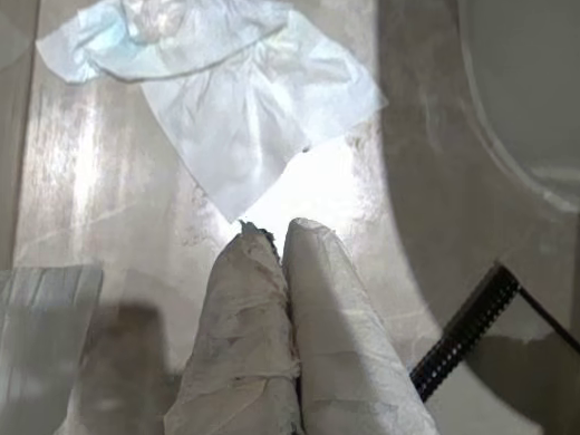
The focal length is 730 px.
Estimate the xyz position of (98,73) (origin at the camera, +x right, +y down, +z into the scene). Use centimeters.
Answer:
(-15.9, -11.8, 59.7)

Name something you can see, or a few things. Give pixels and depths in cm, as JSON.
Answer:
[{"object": "crumpled tissue", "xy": [221, 89], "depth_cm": 60.4}]

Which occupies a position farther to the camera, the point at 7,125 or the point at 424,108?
the point at 424,108

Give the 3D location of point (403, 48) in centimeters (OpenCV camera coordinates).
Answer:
(9.1, -13.9, 63.2)

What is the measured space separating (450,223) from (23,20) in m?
0.385

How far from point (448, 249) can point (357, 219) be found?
0.082 metres

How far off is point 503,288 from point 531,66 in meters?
0.187

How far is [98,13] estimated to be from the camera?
23.45 inches

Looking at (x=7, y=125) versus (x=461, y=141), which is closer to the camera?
(x=7, y=125)

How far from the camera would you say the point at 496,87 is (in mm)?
608

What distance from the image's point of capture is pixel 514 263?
638mm

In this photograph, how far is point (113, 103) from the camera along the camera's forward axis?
598mm

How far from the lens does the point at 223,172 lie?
60.4 cm

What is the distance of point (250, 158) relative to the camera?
23.88 inches

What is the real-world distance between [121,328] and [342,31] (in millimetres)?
308

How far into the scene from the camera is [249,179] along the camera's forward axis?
606 millimetres

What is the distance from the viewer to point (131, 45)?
596mm
